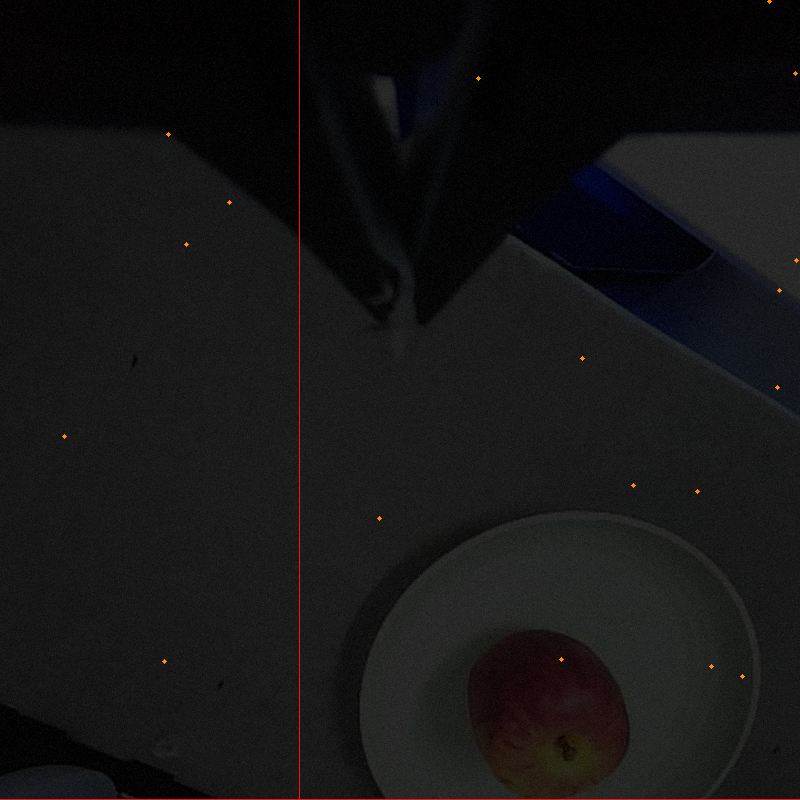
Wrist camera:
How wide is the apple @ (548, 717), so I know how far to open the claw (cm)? 6.8 centimeters
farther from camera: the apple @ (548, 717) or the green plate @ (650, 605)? the green plate
